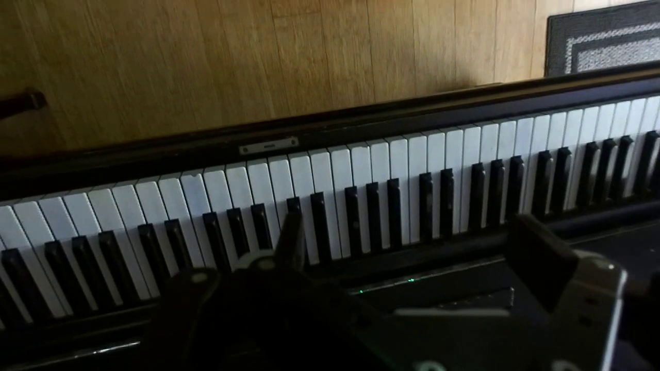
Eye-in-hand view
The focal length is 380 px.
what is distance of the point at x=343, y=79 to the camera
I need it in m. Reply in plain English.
The camera is 1.150 m from the point at x=343, y=79.
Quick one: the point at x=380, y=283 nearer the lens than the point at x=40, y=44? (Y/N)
Y
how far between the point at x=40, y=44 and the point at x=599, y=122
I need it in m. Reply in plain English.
Around 1.238 m, point to point.
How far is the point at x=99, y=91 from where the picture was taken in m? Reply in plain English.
Approximately 1.043 m.
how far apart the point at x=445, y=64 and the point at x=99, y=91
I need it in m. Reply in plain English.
The distance is about 1.015 m.
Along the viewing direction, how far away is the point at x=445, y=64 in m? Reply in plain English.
Maybe 1.193 m.
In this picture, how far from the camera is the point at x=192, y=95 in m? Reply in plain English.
About 1.089 m from the camera.
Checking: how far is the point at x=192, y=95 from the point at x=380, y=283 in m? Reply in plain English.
Around 0.870 m, point to point.
